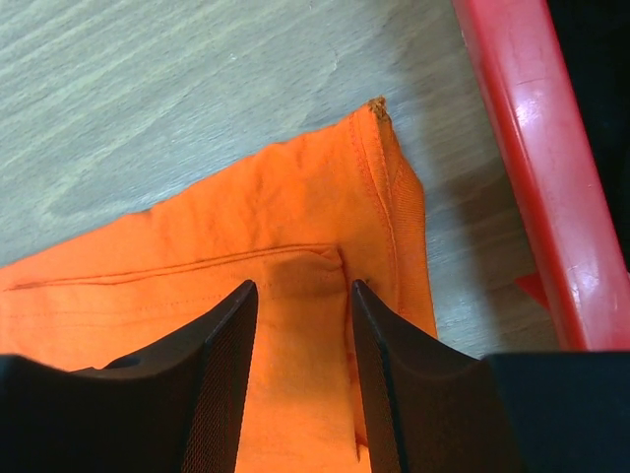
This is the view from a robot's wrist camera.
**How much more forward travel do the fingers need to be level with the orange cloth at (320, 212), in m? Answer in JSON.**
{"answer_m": 0.027}

